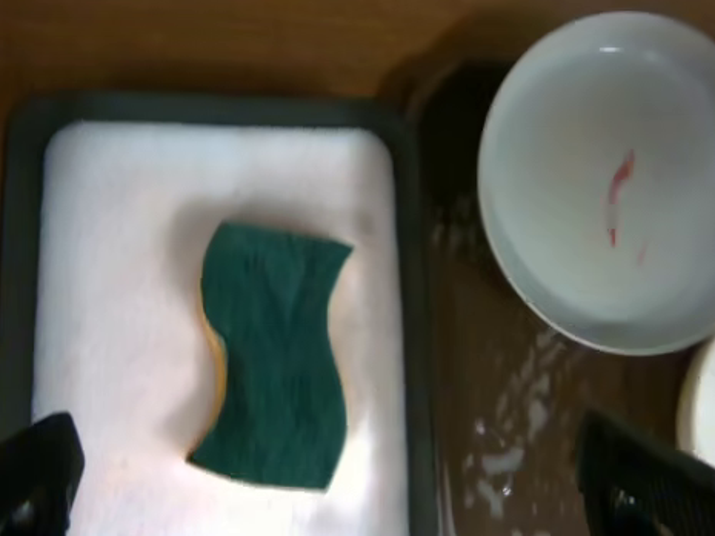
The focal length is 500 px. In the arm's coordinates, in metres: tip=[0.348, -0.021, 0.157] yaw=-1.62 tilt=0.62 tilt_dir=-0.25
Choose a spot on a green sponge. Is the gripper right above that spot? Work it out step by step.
Green sponge: pixel (276, 352)
Going straight down, the gripper lands at: (286, 377)
Error right in the image ≈ -0.005 m
Error up in the image ≈ 0.011 m
Image right, in the arm's axes = (cos(yaw), sin(yaw)) = (cos(-1.62), sin(-1.62)) = (-0.049, -0.999)
Image up, in the arm's axes = (-sin(yaw), cos(yaw)) = (0.999, -0.049)
Move = error right × image right + error up × image up = -0.005 × (-0.049, -0.999) + 0.011 × (0.999, -0.049) = (0.011, 0.004) m
Target = tip + move = (0.348, -0.021) + (0.011, 0.004) = (0.359, -0.017) m
Length of the move = √(0.011² + 0.004²) = 0.012 m
Lined up (within 0.02 m)? 0.012 < 0.02, so yes
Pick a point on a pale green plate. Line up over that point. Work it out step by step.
Pale green plate: pixel (629, 175)
Going straight down, the gripper lands at: (286, 377)
Error right in the image ≈ 0.199 m
Error up in the image ≈ 0.113 m
Image right, in the arm's axes = (cos(yaw), sin(yaw)) = (cos(-1.62), sin(-1.62)) = (-0.049, -0.999)
Image up, in the arm's axes = (-sin(yaw), cos(yaw)) = (0.999, -0.049)
Move = error right × image right + error up × image up = 0.199 × (-0.049, -0.999) + 0.113 × (0.999, -0.049) = (0.103, -0.204) m
Target = tip + move = (0.348, -0.021) + (0.103, -0.204) = (0.451, -0.225) m
Length of the move = √(0.103² + (-0.204)²) = 0.229 m
Lined up before moving (within 0.02 m)? 0.229 ≥ 0.02, so no
